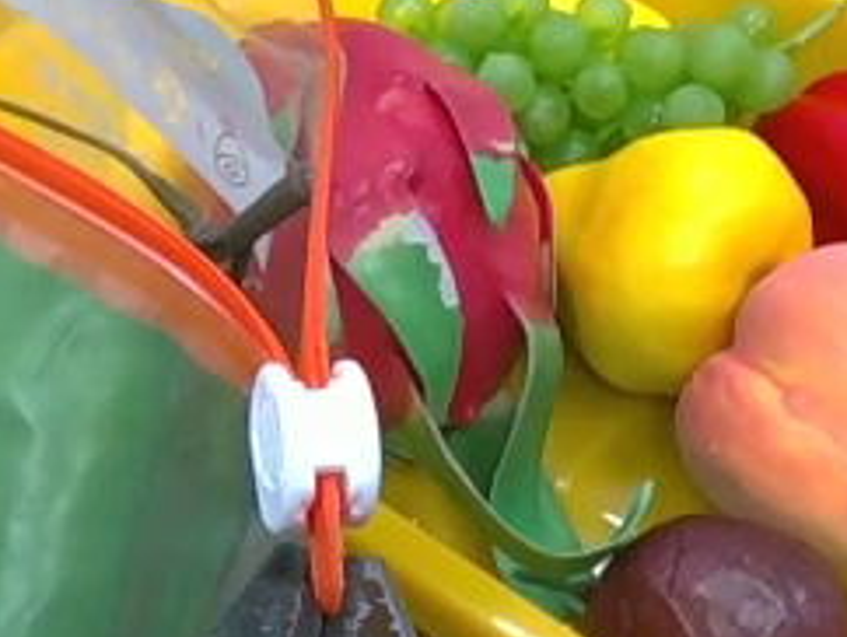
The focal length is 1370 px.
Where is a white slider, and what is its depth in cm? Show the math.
Pixel: (313, 446)
Endpoints: (250, 452), (379, 446)
Size in the image = sqrt((379 - 250)^2 + (452 - 446)^2) = 129 px
True size: about 1.3 cm
Distance from the camera = focal length * true size / size in the image = 1370 * 1.3 / 129 = 13.8 cm
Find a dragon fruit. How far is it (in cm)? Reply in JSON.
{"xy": [404, 211], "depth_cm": 32.5}
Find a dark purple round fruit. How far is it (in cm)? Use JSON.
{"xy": [736, 617], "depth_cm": 30.6}
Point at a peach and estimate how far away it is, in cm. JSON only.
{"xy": [841, 397], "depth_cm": 32.3}
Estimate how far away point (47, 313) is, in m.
0.17
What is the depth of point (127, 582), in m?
0.17
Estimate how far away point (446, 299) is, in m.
0.33
